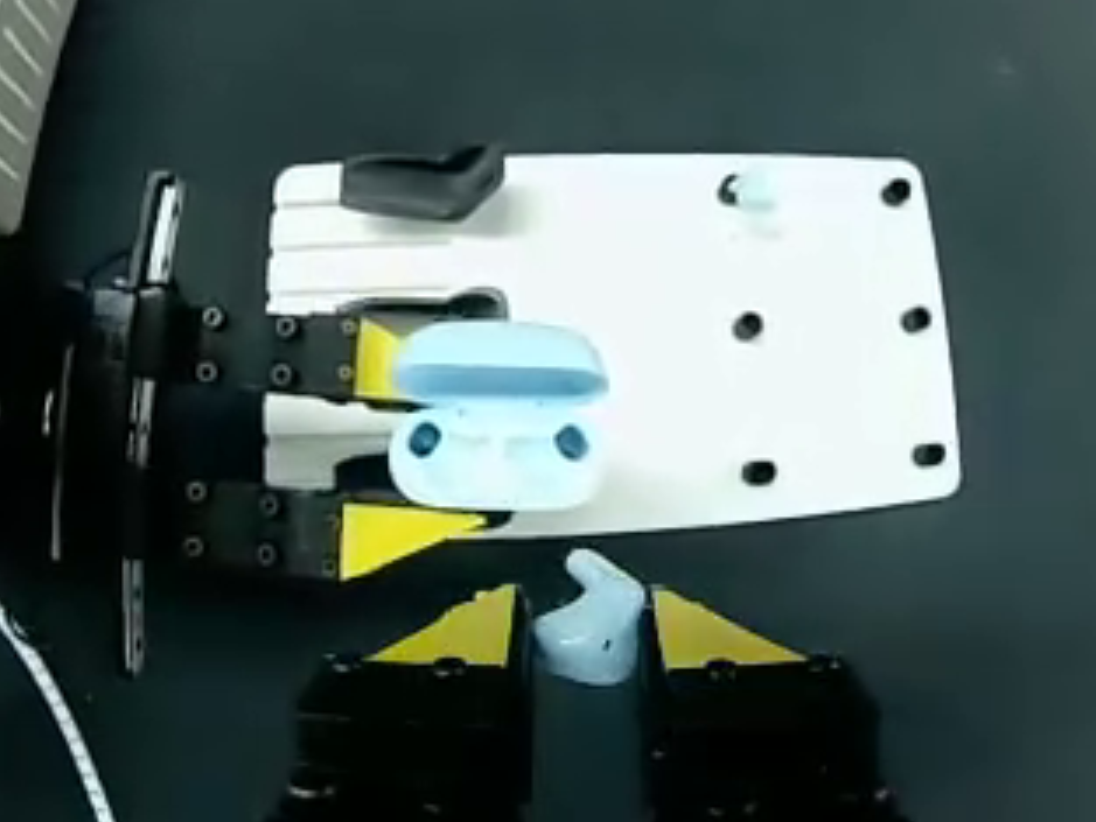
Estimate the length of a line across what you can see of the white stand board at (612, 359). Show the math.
True span ≈ 15.8 cm
Edge pixels: (605, 155), (618, 529)
Apparent span = sqrt((618 - 605)^2 + (529 - 155)^2) = 374 px
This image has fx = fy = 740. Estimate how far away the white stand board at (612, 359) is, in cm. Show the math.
Depth = focal length * true span / apparent span = 740 * 15.8 / 374 = 31.3 cm
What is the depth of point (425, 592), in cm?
27.9
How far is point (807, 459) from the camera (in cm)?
29.5
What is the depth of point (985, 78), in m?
0.35
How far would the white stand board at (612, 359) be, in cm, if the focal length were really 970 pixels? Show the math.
Depth = focal length * true span / apparent span = 970 * 15.8 / 374 = 41.0 cm
